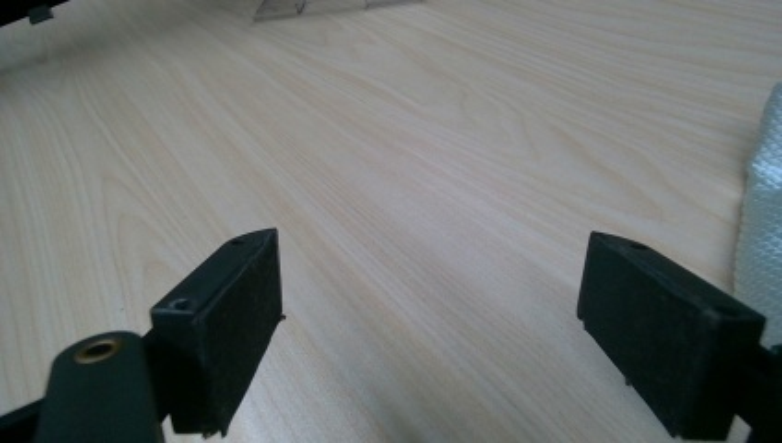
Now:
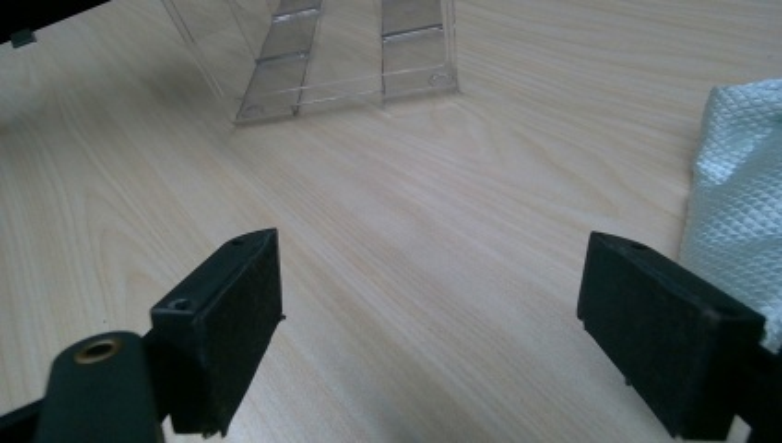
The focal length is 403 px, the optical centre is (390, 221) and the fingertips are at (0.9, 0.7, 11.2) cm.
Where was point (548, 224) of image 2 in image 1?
[587, 225]
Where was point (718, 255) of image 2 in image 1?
out of view
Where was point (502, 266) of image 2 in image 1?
[539, 269]
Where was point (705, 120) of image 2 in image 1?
[765, 119]
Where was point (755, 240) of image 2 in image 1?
out of view
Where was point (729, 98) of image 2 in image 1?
out of view
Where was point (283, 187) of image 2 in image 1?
[305, 176]
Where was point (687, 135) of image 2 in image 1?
[740, 135]
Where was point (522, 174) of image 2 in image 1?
[559, 171]
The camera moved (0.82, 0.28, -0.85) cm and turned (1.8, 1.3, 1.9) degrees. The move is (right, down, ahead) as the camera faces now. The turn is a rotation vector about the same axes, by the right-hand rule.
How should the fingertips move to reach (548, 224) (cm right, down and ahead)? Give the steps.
In image 1: (587, 225)
Lens distortion: small
Without the rotation = (587, 225) rotated by (-1.8, -1.3, -1.9) degrees = (576, 231)
Shift in x = 576 - 548 = 28 px
Pixels from centre = 576 - 390 = 186 px
Depth = (focal length × move right - pixels from centre × move ahead) / shift = (403 × 0.82 - 186 × (-0.85)) / 28 = (330.46 - (-158.1)) / 28 = 488.56 / 28 = 17.4 cm
Right of the camera = (x - centre x) × depth / focal length = (548 - 390) × 17.4 / 403 = 6.8 cm
Down from the camera = (y - centre y) × depth / focal length = (224 - 221) × 17.4 / 403 = 0.1 cm
From the fingertips = (right, down, depth) - fingertips = (6.8, 0.1, 17.4) - (0.9, 0.7, 11.2) = (5.9, -0.6, 6.2) cm
Between the fingers? no
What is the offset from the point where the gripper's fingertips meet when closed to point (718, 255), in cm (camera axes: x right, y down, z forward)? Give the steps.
In image 1: out of view, so can't triangulate
Depth by eye ≈ 13.0 cm
Right of the camera = (x - centre x) × depth / focal length = (718 - 390) × 13.0 / 403 = 10.6 cm
Down from the camera = (y - centre y) × depth / focal length = (255 - 221) × 13.0 / 403 = 1.1 cm
From the fingertips = (right, down, depth) - fingertips = (10.6, 1.1, 13.0) - (0.9, 0.7, 11.2) = (9.7, 0.4, 1.8) cm
Between the fingers? no
